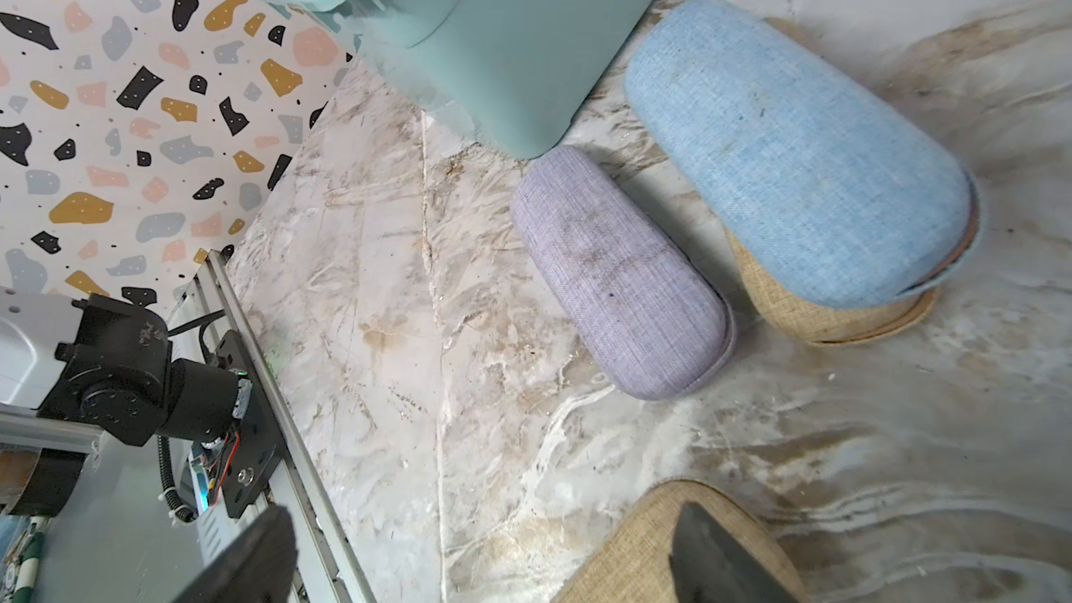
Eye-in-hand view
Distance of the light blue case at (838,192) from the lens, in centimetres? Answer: 15.0
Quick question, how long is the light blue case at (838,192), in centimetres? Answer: 15.3
